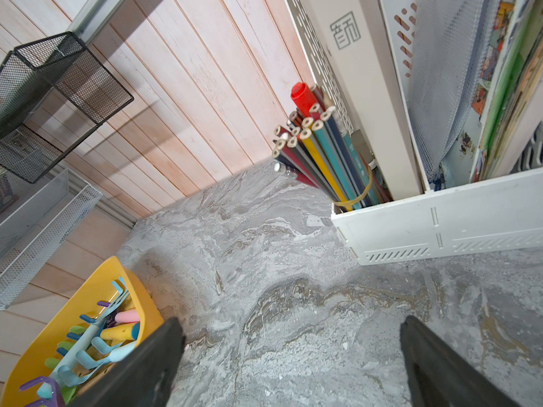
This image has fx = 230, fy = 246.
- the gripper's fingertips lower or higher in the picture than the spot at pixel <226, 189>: lower
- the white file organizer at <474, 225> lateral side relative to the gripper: right
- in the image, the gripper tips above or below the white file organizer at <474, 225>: below
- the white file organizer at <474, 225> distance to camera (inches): 7.5
